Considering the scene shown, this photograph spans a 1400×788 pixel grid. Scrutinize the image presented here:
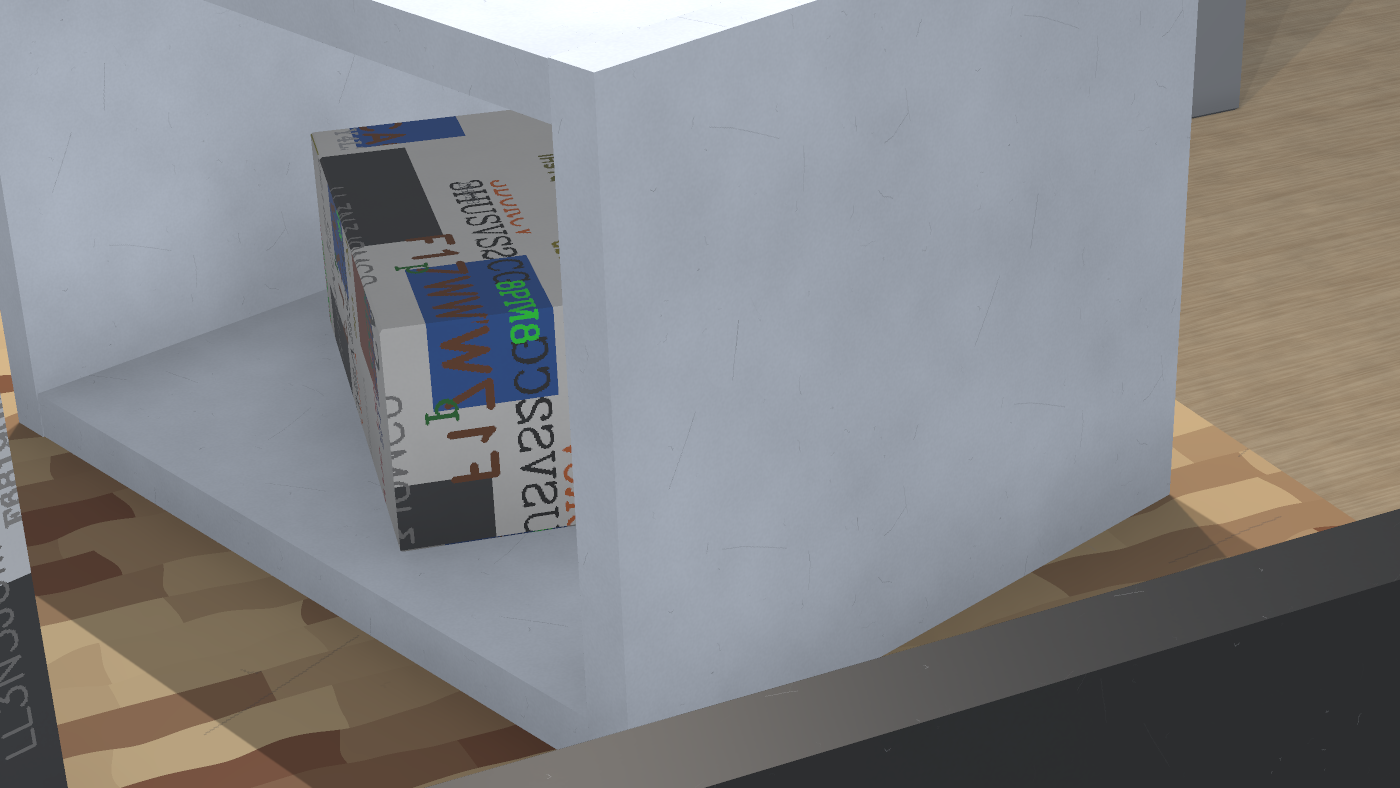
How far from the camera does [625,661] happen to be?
1.861ft

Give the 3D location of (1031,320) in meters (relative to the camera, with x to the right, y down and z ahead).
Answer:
(0.084, -0.019, 0.635)

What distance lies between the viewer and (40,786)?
0.541 metres

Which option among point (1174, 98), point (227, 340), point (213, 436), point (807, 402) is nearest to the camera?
point (807, 402)

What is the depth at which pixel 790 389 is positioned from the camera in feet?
1.896

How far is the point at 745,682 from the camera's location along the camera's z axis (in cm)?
60.0

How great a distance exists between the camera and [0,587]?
51.8cm

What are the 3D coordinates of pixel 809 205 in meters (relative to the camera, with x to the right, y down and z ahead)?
(0.025, -0.042, 0.563)

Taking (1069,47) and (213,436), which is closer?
(1069,47)

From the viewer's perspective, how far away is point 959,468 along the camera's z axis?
633 millimetres

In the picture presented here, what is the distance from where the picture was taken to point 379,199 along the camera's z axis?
71.3 centimetres

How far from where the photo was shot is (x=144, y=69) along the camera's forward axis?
0.746m

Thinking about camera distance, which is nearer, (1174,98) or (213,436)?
(1174,98)

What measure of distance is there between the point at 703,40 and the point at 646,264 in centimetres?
4.9

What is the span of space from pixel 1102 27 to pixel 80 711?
0.304 meters

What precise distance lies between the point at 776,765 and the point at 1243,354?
7.901 feet

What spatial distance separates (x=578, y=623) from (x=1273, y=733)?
0.232 meters

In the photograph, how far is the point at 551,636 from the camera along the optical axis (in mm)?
621

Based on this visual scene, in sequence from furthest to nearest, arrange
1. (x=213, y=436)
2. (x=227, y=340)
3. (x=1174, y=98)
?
(x=227, y=340) > (x=213, y=436) > (x=1174, y=98)

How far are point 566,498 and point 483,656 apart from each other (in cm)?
6.6

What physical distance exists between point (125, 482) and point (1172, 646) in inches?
15.72

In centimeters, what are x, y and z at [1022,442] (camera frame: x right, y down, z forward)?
(8.3, 1.3, 64.9)
